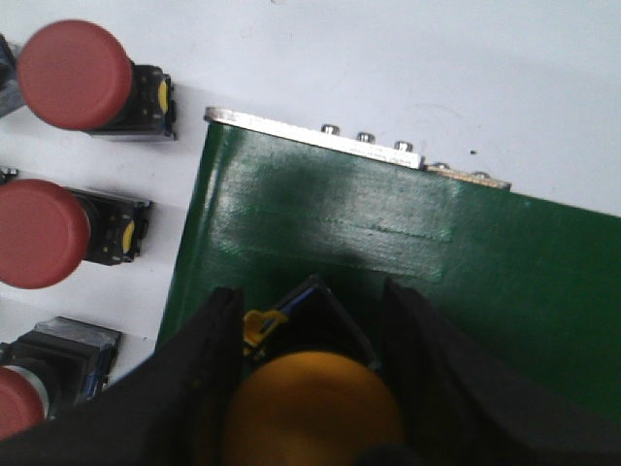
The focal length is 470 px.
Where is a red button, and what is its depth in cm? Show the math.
Location: (74, 68)
Endpoints: (17, 75), (132, 75)
Size in pixels = 132 − 17 = 115 px
Actual size ≈ 3.8 cm
Depth = focal length × actual size ÷ size in pixels = 470 × 3.8 ÷ 115 = 15.5 cm
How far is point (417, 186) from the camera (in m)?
0.170
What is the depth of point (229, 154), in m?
0.169
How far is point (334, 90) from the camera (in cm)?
23.9
